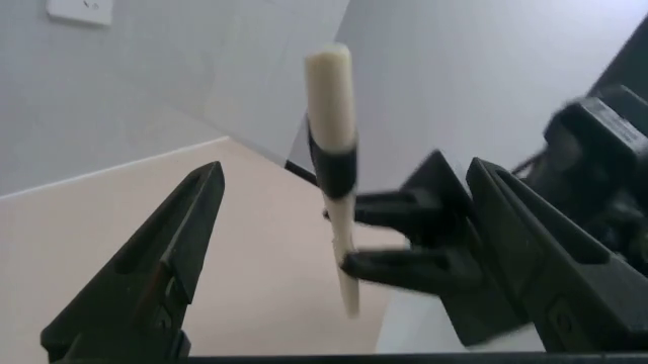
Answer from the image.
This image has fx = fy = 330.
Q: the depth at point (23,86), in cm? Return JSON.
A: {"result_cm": 42.2}
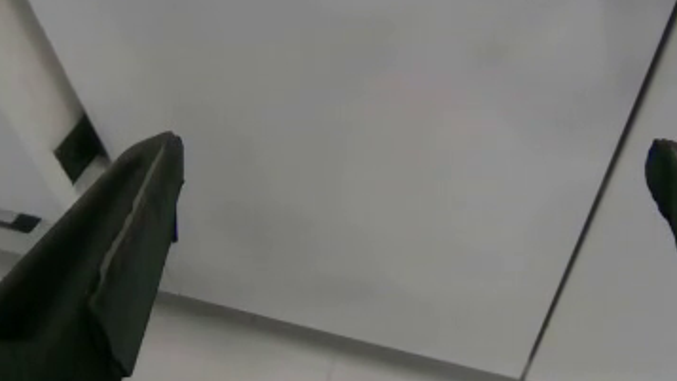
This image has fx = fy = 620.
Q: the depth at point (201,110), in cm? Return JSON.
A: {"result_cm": 42.9}
